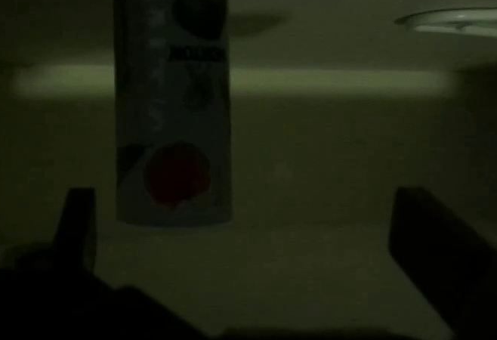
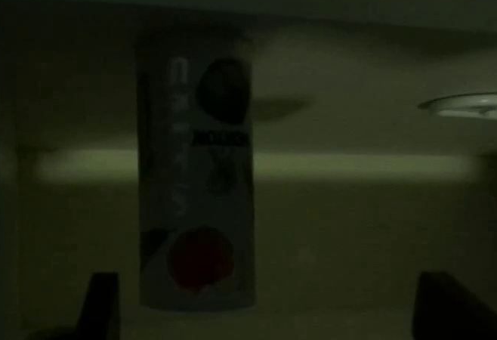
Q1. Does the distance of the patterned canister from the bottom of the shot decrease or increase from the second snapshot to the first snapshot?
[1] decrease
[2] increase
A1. [2] increase

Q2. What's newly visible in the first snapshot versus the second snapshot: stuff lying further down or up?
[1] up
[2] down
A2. [2] down

